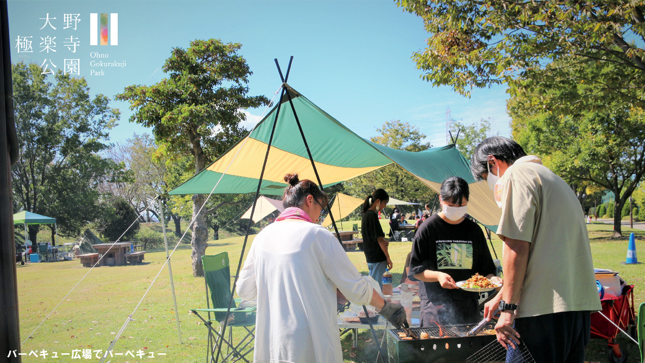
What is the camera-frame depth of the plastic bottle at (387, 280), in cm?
332.8
